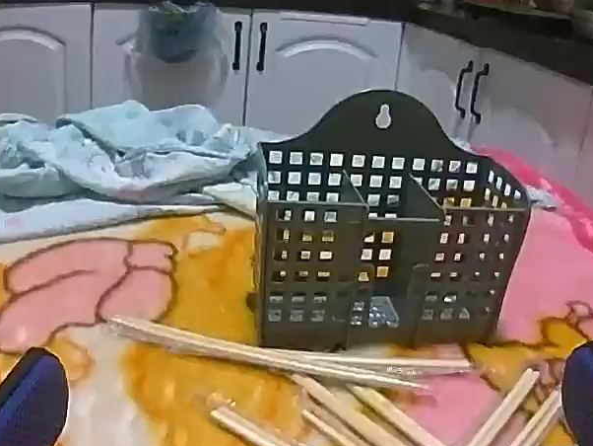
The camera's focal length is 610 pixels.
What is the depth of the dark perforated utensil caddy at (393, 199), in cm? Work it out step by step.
Actual span ≈ 17.3 cm
Opposite edges: (393, 92), (393, 342)
Span in pixels = 342 - 92 = 250 px
Distance from the camera = focal length × actual span / span in pixels = 610 × 17.3 / 250 = 42.2 cm
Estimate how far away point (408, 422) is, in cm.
32.8
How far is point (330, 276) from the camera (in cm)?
38.0
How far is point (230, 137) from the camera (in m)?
0.658
